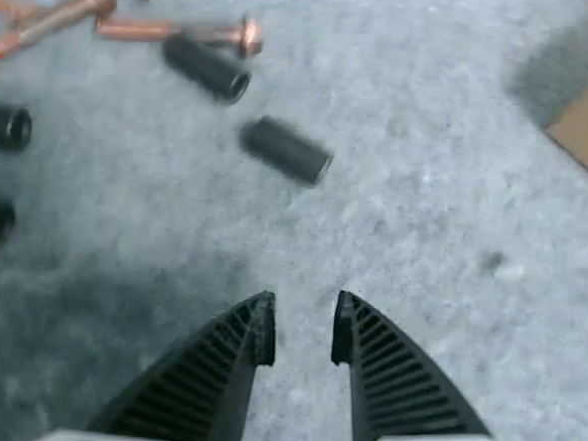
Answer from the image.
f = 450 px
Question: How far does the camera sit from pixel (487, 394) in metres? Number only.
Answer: 0.172

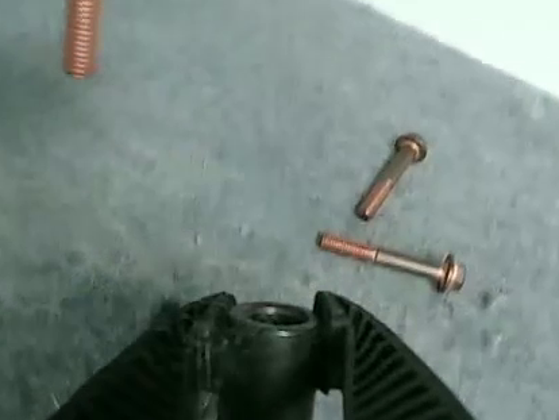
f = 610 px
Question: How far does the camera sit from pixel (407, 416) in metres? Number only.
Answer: 0.092

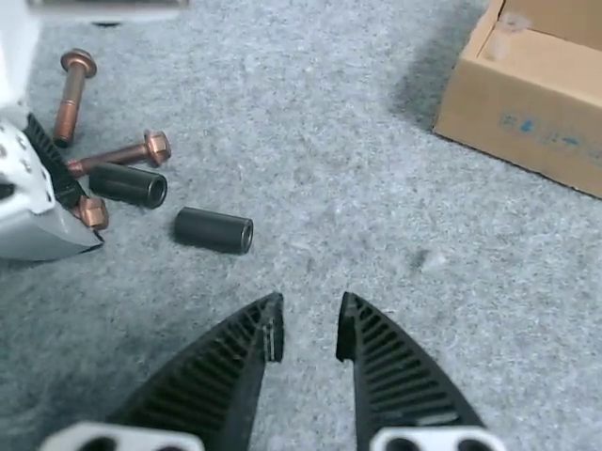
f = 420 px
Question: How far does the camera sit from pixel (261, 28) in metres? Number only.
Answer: 0.320

